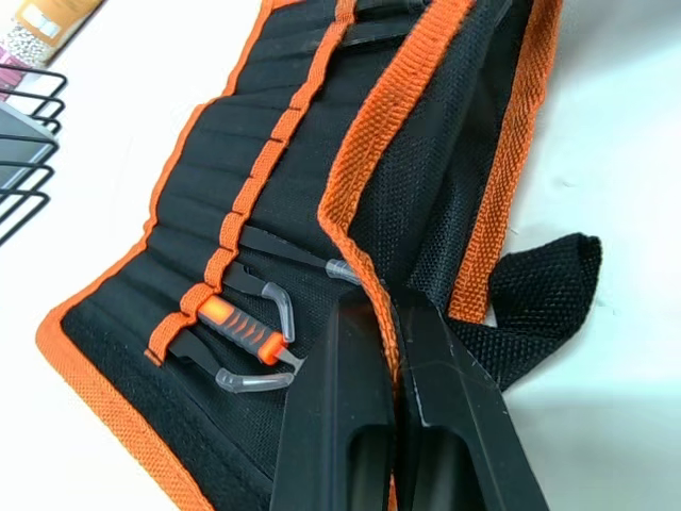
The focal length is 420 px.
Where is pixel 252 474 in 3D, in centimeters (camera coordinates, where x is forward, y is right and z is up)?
(10.7, -2.3, -5.6)

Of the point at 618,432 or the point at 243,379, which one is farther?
the point at 243,379

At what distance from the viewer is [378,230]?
0.319ft

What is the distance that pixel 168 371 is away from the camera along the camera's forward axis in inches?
5.42

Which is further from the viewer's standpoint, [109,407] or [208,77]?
[208,77]

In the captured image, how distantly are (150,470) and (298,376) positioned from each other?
85mm

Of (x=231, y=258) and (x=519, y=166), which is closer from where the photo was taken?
(x=519, y=166)

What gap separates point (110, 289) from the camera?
0.184 meters

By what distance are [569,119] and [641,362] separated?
70mm

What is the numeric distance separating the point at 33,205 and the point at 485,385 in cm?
37.9

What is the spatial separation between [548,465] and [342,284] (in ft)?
0.214

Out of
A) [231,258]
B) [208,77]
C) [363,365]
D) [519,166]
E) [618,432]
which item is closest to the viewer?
[363,365]

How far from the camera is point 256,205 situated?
0.518ft

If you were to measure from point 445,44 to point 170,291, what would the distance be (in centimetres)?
12.7

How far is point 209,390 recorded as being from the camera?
127 mm

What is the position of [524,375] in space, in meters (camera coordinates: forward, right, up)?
(0.092, 0.040, -0.026)

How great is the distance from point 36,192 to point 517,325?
367 mm

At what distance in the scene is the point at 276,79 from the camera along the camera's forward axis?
0.653 ft

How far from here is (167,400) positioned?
0.131 m

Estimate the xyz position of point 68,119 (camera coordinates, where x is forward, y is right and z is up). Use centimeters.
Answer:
(37.1, -24.3, 12.1)

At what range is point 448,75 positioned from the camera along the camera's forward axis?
100mm

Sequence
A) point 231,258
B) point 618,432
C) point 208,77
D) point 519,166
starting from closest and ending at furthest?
point 618,432
point 519,166
point 231,258
point 208,77

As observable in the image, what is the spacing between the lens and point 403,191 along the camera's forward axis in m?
0.099
